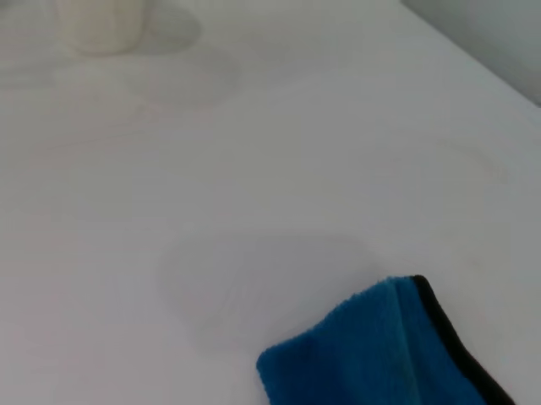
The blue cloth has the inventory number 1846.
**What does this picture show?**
It shows a blue cloth with black trim on a white surface, with part of a pale, cup-like object further back.

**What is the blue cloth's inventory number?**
1846

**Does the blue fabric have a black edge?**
Yes, it does.

**distance from camera to the cup located at (102, 24)? Report lengths in meters.**
Approximately 0.313 m

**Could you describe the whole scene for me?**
A plain white surface fills most of the view, with a fuzzy blue cloth trimmed in black at the bottom. Near the top left is the lower part of a pale, cup-like object, and a grey area shows in the top right corner. Soft shadows fall across the surface.

**What's the camera depth reading for the white table located at (321, 126)? Report lengths in meters.**
Approximately 0.316 m

